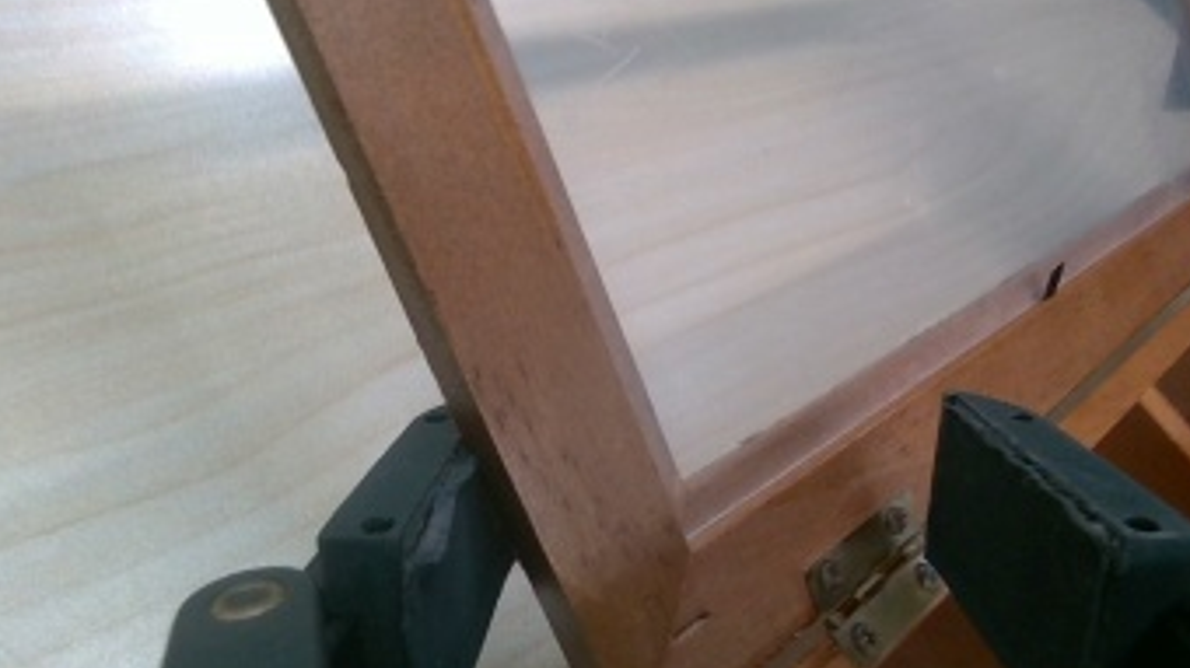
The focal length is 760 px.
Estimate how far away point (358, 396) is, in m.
0.145
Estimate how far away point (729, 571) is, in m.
0.084
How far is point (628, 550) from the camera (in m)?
0.079
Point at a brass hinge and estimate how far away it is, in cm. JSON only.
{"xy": [876, 589], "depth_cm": 9.1}
